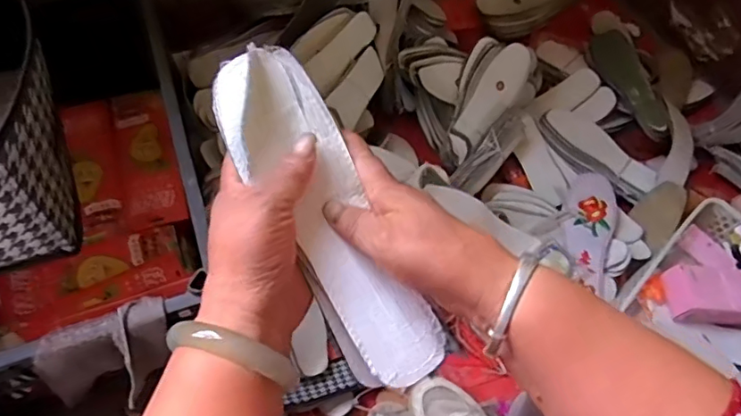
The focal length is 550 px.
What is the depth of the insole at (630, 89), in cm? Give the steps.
Endpoints: (597, 33), (662, 140)
Physical span: about 21.8 cm
Span in pixels = sqrt((662 - 597)^2 + (140 - 33)^2) = 125 px
Distance from the camera = focal length * physical span / span in pixels = 550 * 21.8 / 125 = 95.9 cm
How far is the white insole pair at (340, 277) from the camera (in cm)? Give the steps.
Endpoints: (236, 58), (419, 380)
Physical span: about 23.0 cm
Span in pixels = sqrt((419 - 236)^2 + (380 - 58)^2) = 370 px
Distance from the camera = focal length * physical span / span in pixels = 550 * 23.0 / 370 = 34.2 cm
